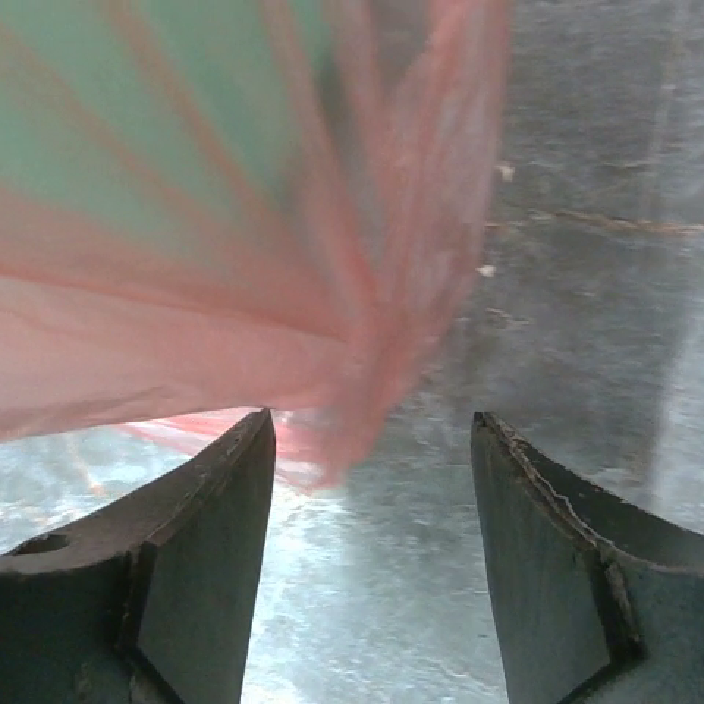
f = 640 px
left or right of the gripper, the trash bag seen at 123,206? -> The trash bag seen at 123,206? left.
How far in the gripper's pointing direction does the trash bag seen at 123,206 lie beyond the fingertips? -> Approximately 2.6 inches.
